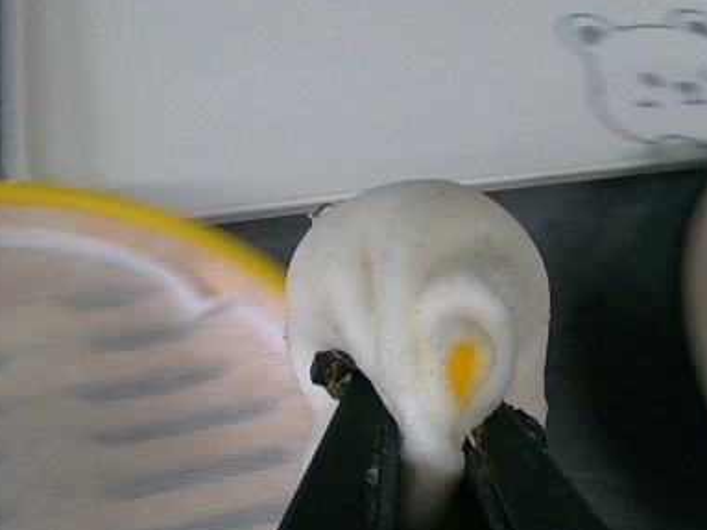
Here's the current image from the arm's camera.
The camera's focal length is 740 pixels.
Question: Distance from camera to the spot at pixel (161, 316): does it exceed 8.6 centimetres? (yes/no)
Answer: yes

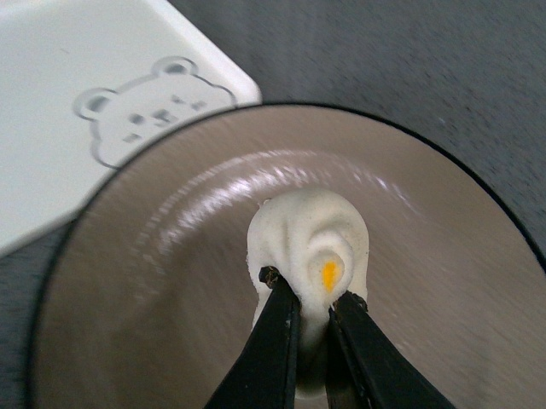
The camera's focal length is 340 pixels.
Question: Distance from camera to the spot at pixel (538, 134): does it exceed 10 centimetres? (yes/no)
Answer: yes

